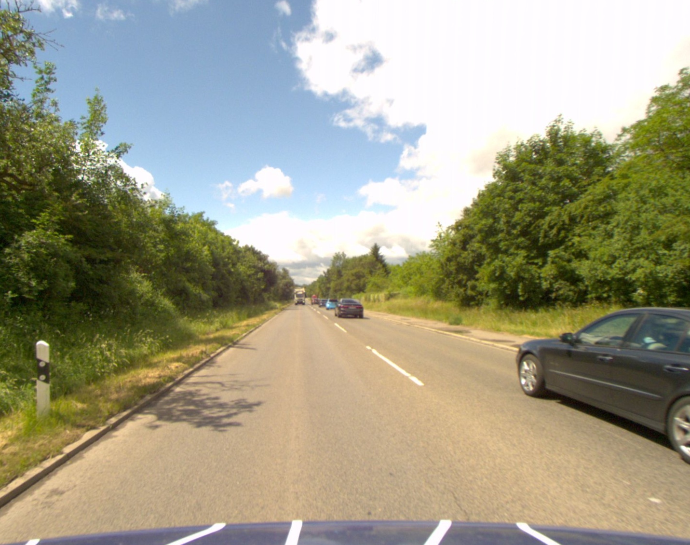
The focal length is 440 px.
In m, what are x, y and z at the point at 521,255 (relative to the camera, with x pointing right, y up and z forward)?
(8.62, 0.72, 23.08)

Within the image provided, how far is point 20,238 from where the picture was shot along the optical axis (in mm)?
10337

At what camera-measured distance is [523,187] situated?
26.5m

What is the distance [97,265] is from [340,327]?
42.0 feet

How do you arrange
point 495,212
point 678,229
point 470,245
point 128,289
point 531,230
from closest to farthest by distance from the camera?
point 678,229, point 128,289, point 531,230, point 495,212, point 470,245

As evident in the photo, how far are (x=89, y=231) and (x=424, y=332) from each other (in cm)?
1490

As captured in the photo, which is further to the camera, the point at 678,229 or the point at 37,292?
the point at 678,229

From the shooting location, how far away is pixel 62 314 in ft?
39.1

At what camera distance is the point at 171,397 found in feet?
23.5

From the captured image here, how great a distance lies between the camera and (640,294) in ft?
58.5

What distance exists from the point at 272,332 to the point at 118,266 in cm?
825

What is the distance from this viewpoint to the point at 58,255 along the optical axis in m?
11.3

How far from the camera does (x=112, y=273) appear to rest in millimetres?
14421

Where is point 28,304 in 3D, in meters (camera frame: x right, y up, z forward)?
(-7.78, -0.77, 9.93)

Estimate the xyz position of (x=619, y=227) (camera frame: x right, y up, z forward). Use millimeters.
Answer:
(11262, 1769, 19896)

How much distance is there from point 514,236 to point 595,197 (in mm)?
4084

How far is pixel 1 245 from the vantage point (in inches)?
406

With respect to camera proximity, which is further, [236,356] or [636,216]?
[636,216]

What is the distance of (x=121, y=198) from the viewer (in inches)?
532

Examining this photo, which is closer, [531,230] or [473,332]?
[473,332]

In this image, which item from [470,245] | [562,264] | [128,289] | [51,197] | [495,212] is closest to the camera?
[51,197]

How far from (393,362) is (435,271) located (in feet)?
99.9

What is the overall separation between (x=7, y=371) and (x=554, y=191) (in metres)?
22.7
